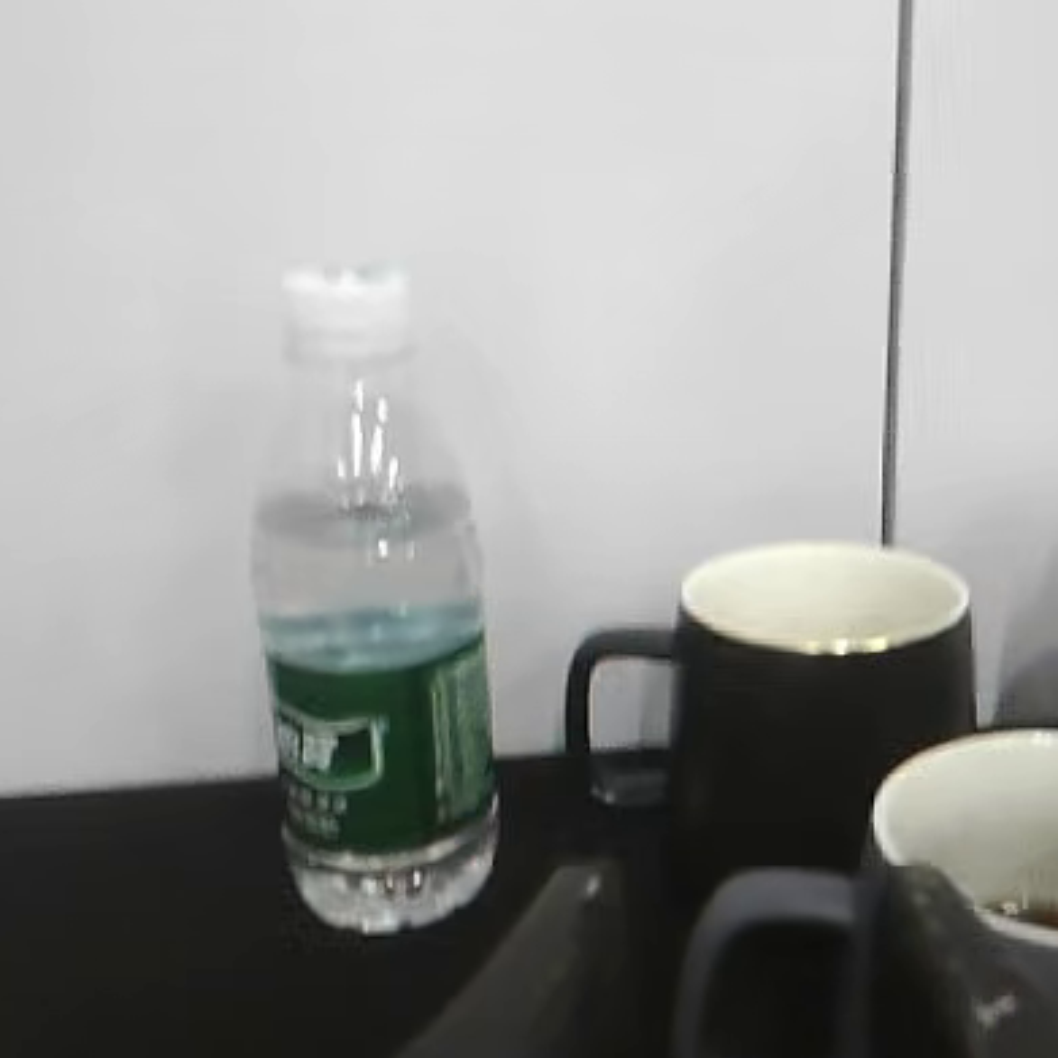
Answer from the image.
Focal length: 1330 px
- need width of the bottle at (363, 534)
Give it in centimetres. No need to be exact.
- 6cm
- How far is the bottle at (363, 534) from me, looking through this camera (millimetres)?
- 342mm
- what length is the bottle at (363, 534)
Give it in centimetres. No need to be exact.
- 18cm
